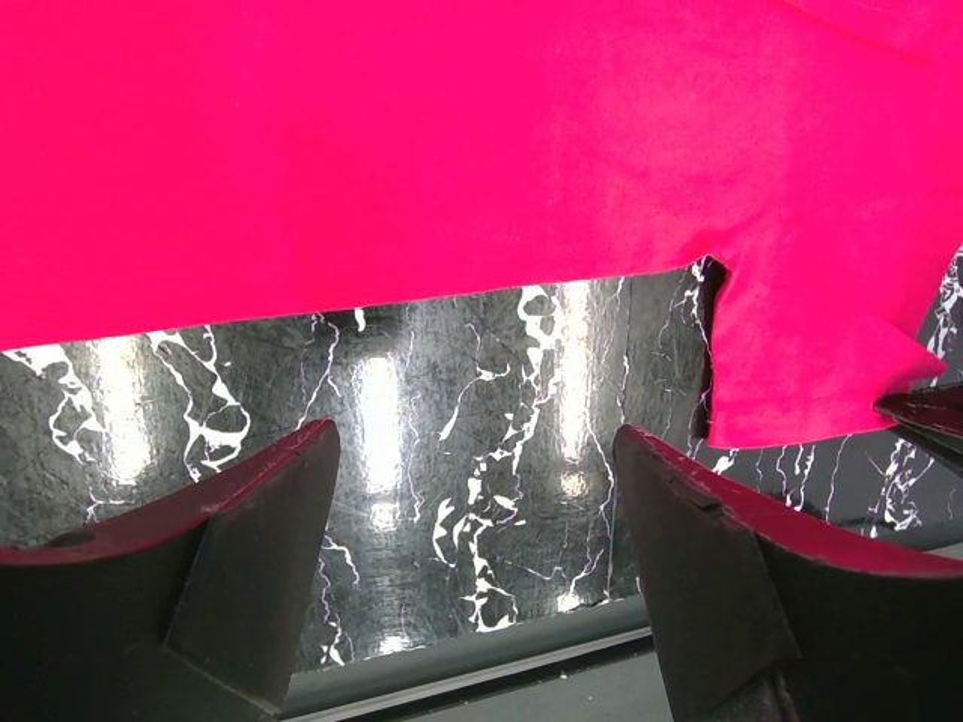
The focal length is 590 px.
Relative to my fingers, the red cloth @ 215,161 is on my left.
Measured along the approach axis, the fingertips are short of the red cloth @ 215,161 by 127 mm.
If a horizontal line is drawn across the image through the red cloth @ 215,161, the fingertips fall below it.
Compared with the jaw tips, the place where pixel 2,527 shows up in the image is lower.
